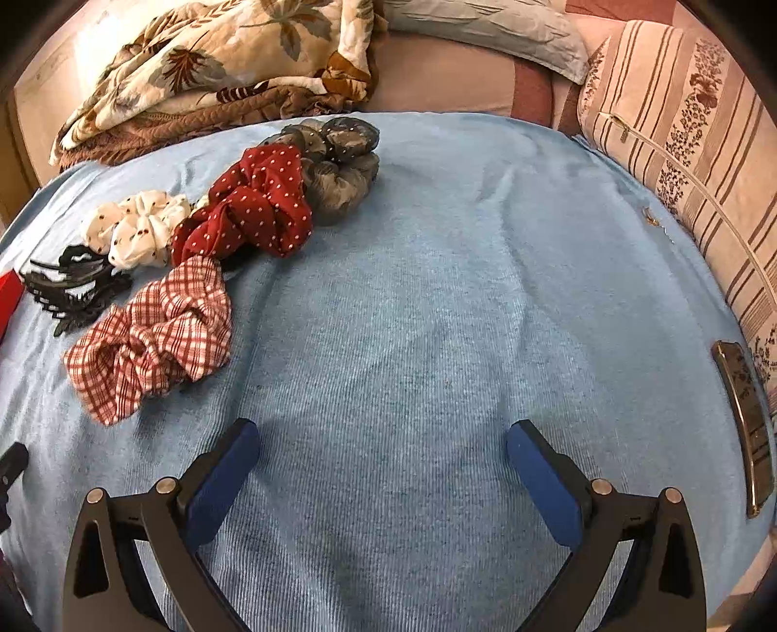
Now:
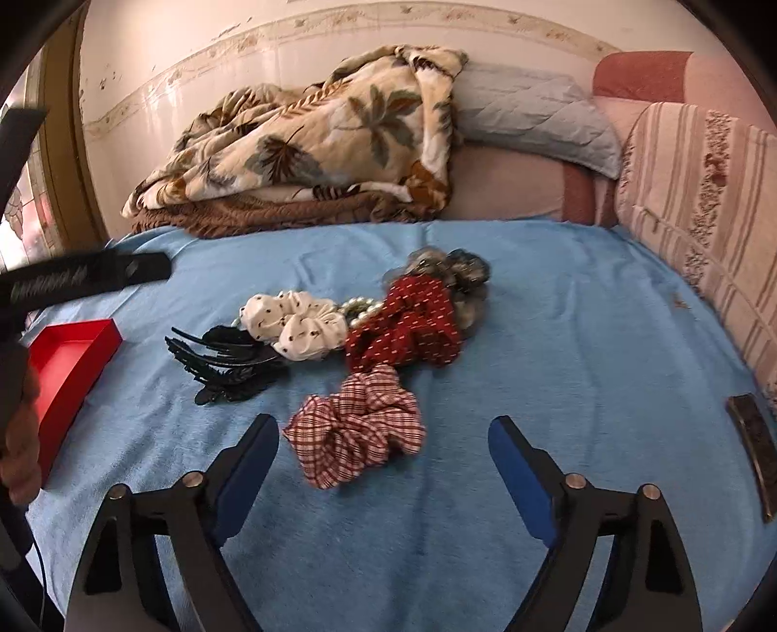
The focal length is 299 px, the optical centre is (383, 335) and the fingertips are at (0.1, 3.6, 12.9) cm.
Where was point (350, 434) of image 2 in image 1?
[122, 352]
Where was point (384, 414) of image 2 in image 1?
[172, 322]
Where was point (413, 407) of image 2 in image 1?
[208, 310]
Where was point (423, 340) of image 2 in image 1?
[247, 217]
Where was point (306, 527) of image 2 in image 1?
[111, 473]
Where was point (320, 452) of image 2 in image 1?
[94, 377]
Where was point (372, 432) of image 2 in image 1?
[144, 348]
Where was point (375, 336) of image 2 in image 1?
[199, 222]
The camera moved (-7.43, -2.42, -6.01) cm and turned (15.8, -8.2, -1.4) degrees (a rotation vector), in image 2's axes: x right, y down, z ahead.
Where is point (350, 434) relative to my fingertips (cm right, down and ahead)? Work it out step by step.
Same point in image 1: (122, 352)
Lens distortion: too large to triangulate
Depth ≈ 15.7 cm
Right of the camera ≈ -1.8 cm
Down from the camera ≈ 5.4 cm
Offset = (right, down, depth) - fingertips = (-1.8, 5.4, 15.7) - (0.1, 3.6, 12.9) = (-1.9, 1.8, 2.8) cm
Between the fingers? no
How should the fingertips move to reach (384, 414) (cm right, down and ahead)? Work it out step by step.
Same point in image 1: (172, 322)
Lens distortion: too large to triangulate
Depth ≈ 17.2 cm
Right of the camera = (x - centre x) × depth / focal length = (384 - 383) × 17.2 / 299 = 0.1 cm
Down from the camera = (y - centre y) × depth / focal length = (414 - 335) × 17.2 / 299 = 4.5 cm
Offset = (right, down, depth) - fingertips = (0.1, 4.5, 17.2) - (0.1, 3.6, 12.9) = (0.0, 0.9, 4.3) cm
Between the fingers? no
